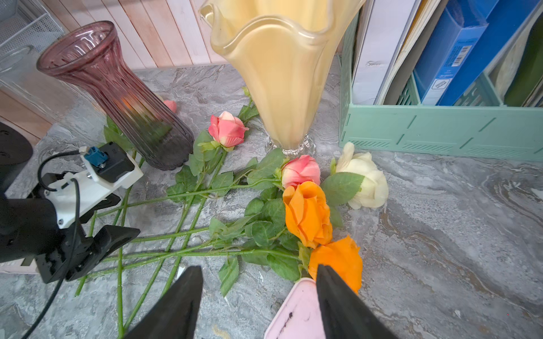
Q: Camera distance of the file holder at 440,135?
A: 266 millimetres
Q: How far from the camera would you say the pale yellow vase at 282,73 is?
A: 172 millimetres
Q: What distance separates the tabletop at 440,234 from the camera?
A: 251 millimetres
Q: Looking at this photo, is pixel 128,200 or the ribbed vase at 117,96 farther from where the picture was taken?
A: Pixel 128,200
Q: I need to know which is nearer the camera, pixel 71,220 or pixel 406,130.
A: Pixel 71,220
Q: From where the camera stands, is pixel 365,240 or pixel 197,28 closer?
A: Pixel 365,240
